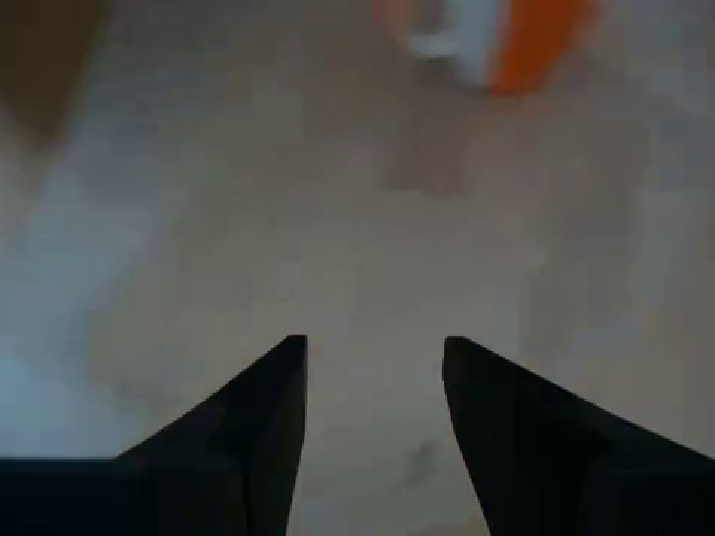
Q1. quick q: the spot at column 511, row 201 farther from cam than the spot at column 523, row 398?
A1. yes

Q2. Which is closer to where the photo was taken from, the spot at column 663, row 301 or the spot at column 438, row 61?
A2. spot at column 663, row 301

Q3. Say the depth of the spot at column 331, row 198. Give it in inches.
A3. 10.4

